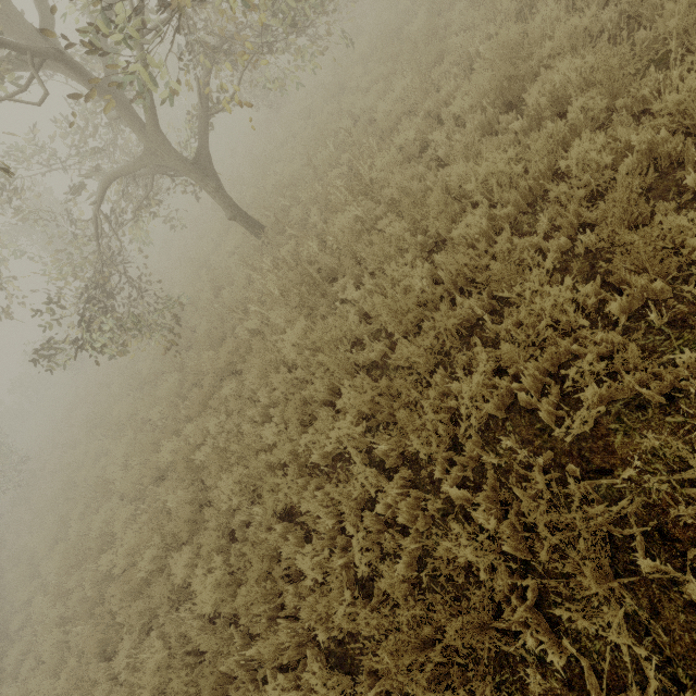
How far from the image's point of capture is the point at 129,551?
6.53 meters

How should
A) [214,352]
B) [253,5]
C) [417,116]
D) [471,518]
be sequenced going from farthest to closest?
1. [214,352]
2. [417,116]
3. [253,5]
4. [471,518]

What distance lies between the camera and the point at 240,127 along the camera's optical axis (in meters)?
19.5

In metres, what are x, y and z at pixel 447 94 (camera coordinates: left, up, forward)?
(-1.82, 4.65, 6.38)

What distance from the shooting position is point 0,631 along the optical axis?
34.2 ft

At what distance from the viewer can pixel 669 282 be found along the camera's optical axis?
3.11 metres

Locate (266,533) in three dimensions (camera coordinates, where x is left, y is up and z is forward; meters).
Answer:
(1.11, -2.55, 4.79)

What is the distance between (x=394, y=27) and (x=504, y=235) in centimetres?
953

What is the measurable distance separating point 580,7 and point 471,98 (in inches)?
65.4

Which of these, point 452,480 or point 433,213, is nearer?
point 452,480

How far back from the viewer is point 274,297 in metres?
7.22

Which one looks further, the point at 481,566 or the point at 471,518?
the point at 471,518

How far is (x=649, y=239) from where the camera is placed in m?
2.95

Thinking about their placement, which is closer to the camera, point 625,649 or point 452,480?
point 625,649

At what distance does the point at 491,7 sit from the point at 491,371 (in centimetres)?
706

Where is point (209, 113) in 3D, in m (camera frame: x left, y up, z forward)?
(3.01, 5.10, 7.57)

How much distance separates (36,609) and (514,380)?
13042mm

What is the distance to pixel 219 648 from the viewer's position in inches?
181

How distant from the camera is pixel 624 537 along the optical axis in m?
2.62

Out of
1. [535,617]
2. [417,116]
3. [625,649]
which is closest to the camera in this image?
[625,649]

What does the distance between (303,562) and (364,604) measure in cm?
81

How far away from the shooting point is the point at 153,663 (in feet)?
15.8

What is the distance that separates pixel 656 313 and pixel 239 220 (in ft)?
26.6
